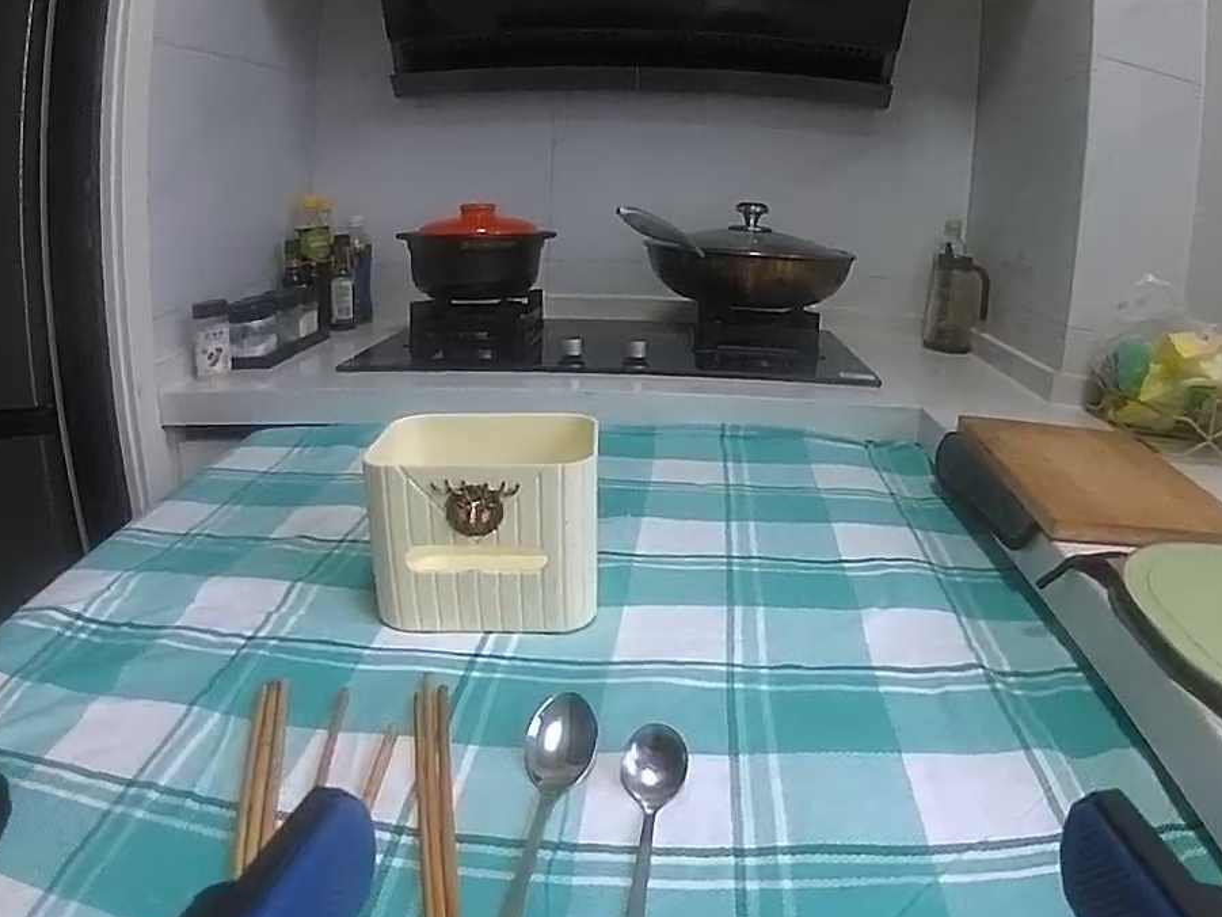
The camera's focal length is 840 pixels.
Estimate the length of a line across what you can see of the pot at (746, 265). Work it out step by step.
Actual span: about 29.7 cm
Opposite edges: (648, 256), (852, 256)
Apparent span = 852 - 648 = 204 px
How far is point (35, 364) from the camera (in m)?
0.860
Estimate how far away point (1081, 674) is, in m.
0.552
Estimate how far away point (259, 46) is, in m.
1.047
